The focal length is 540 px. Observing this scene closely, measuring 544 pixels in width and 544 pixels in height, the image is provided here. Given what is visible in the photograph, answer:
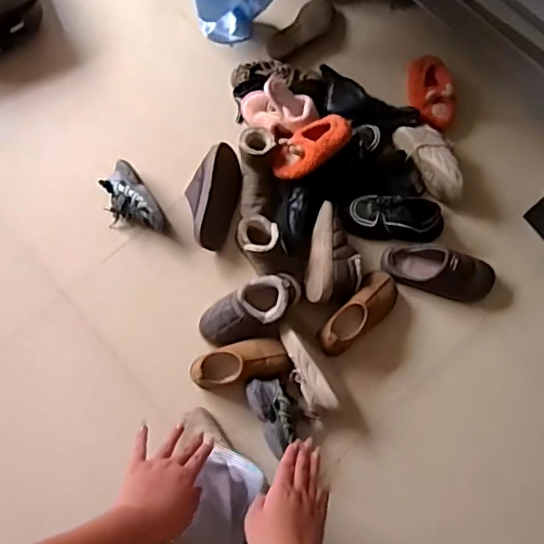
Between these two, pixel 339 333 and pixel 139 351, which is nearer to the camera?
pixel 339 333

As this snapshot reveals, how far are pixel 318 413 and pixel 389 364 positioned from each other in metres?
0.253

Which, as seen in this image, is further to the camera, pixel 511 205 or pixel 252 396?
pixel 511 205

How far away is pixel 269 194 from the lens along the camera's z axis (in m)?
1.455

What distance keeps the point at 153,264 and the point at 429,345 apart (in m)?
0.785

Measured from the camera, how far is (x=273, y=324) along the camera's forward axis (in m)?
1.366

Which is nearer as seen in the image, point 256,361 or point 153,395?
point 256,361

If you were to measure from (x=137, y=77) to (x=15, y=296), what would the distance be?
76.5 cm

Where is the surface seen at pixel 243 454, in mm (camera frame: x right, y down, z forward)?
(-68, 436, 1296)

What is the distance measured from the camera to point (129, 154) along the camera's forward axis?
1749mm

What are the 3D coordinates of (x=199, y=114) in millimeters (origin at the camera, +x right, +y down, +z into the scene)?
(-247, -539, 1867)

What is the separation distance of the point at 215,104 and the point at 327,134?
644 millimetres

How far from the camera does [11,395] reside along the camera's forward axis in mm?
1543

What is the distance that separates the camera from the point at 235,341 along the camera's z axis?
1390mm

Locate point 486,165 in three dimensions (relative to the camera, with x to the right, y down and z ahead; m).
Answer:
(0.619, -0.308, 1.567)

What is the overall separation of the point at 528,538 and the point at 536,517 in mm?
73

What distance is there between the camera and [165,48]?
1808 millimetres

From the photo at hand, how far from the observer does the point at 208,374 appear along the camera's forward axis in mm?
1325

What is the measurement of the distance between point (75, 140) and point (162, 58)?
0.406m

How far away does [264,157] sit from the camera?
143.3 centimetres

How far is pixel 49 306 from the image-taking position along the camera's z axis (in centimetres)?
151.9

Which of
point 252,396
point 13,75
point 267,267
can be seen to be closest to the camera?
point 252,396

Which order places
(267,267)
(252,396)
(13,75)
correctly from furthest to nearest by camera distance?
(13,75) → (267,267) → (252,396)
